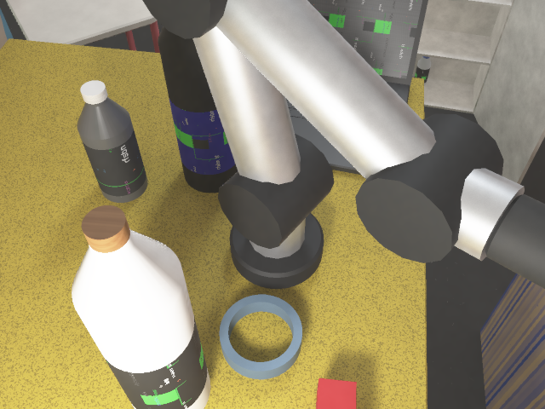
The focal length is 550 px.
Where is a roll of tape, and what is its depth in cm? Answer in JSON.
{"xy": [261, 306], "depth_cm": 66.8}
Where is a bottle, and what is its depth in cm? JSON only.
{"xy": [111, 145], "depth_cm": 70.4}
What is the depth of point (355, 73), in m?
0.45
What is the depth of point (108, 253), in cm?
38.0
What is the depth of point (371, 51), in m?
0.93
